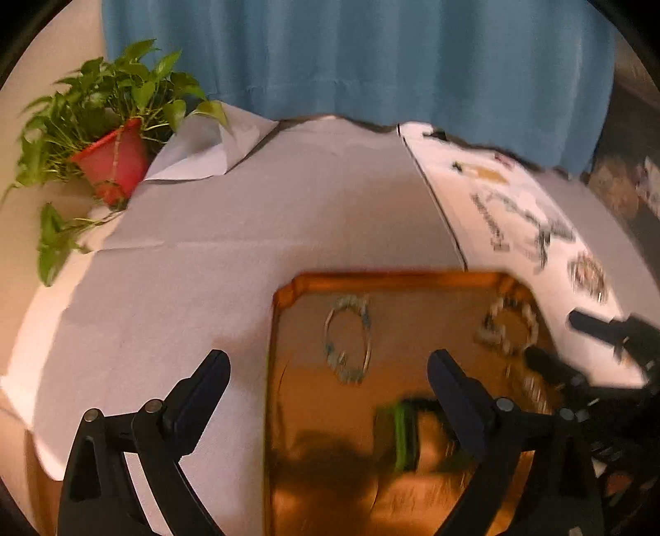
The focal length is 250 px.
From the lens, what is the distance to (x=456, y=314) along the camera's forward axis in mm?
207

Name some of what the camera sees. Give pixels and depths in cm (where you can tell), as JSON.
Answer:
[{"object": "glossy orange-brown rectangular tray", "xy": [387, 279], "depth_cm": 22.1}, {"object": "thin blue-green beaded bracelet", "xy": [347, 338]}, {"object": "red potted plant", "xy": [111, 163]}]

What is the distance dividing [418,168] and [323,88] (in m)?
0.282

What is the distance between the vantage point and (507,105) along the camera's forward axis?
34.9 cm

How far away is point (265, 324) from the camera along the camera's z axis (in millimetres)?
205

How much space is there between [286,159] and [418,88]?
0.345m

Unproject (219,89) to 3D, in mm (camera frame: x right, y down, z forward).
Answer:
(-219, -383, 369)

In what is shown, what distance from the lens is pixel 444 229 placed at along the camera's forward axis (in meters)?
0.281

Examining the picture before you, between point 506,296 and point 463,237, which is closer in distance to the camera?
point 506,296

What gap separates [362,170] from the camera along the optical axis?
36.7 centimetres

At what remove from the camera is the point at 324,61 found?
1.264 feet

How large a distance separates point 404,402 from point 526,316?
170 millimetres

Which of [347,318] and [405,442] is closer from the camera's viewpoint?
[405,442]

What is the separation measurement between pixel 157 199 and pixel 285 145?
0.259 m

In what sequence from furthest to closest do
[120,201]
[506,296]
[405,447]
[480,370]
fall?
[120,201]
[506,296]
[480,370]
[405,447]

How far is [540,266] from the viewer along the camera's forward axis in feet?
0.797

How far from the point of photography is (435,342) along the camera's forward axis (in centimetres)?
19.1

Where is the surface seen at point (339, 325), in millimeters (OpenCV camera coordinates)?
(9, 37, 204)
